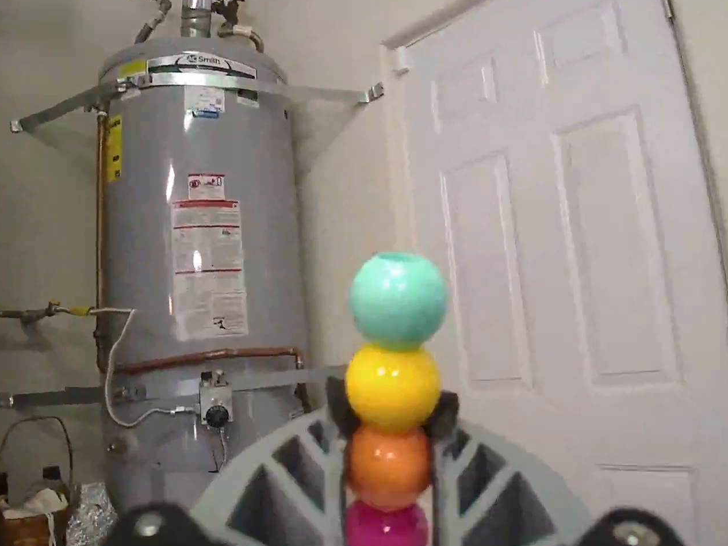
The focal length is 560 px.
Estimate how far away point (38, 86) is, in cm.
178.1
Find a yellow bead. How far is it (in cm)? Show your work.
Location: (390, 385)
Endpoints: (345, 385), (439, 394)
Apparent size = √((439 - 345)² + (394 - 385)²) = 94 px
Physical size ≈ 1.6 cm
Distance from the camera = focal length · physical size / apparent size = 560 · 1.6 / 94 = 9.5 cm
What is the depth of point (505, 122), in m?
1.48
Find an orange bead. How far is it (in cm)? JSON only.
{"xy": [384, 468], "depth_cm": 9.8}
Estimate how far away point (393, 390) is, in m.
0.09
